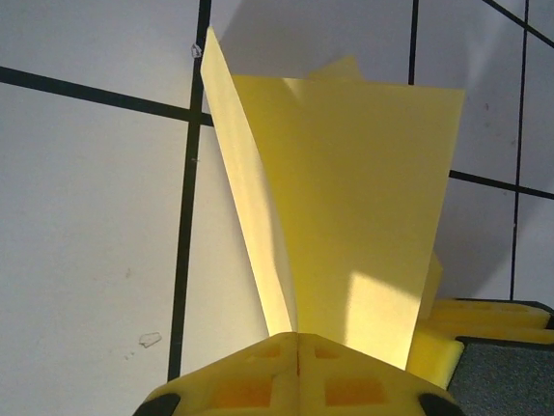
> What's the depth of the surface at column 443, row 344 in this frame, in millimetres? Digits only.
119
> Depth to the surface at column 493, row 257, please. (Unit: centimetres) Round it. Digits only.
21
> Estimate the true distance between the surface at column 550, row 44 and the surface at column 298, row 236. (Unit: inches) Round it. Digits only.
10
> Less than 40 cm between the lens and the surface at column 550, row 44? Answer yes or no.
yes
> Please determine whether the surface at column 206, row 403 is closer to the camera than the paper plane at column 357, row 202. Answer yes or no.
yes
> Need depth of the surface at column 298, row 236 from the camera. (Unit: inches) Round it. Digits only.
5
